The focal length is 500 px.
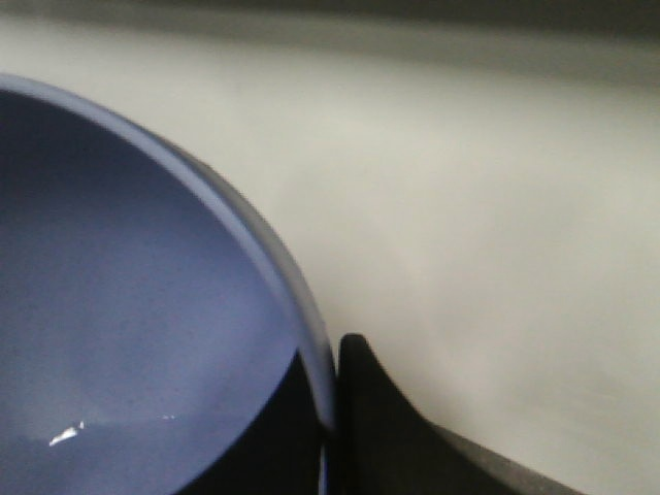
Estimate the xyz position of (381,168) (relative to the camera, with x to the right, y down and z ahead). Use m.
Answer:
(0.031, -0.045, 0.335)

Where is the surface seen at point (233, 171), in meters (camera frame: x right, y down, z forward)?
(-0.081, -0.052, 0.407)

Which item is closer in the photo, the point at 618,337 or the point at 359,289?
the point at 618,337

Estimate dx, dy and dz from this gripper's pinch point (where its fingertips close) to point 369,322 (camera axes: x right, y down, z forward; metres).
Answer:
(0.028, 0.037, 0.289)

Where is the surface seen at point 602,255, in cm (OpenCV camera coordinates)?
(15.2, 1.0, 28.8)

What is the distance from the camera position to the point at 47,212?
0.447 ft

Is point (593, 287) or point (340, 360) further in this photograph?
point (593, 287)

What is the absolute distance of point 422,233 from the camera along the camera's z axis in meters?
0.342

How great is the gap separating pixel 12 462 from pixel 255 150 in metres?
0.277

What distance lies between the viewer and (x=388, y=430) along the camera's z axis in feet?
0.248

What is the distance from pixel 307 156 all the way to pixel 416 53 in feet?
0.355

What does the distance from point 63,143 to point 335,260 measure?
282 mm

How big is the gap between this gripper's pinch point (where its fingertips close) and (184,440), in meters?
0.058

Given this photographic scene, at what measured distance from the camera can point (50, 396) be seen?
0.480 feet

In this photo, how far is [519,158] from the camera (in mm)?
287

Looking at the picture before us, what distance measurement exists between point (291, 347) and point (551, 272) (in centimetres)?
22.5

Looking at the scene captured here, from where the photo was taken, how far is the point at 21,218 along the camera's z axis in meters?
0.136

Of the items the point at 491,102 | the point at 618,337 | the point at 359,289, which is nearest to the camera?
the point at 491,102

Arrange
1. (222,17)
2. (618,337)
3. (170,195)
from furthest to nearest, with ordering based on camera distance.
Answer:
1. (222,17)
2. (618,337)
3. (170,195)

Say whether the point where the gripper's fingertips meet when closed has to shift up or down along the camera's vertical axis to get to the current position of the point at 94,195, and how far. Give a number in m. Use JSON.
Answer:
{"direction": "up", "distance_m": 0.043}

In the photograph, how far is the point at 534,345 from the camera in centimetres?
33.7

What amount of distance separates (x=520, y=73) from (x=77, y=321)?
23.7cm

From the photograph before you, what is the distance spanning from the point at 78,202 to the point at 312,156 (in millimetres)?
234

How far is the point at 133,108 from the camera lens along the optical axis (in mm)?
433

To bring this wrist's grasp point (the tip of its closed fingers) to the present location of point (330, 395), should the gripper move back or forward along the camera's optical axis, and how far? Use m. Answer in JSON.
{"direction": "back", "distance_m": 0.021}

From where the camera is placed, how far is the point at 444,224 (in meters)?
0.330

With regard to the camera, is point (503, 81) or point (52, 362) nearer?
point (52, 362)
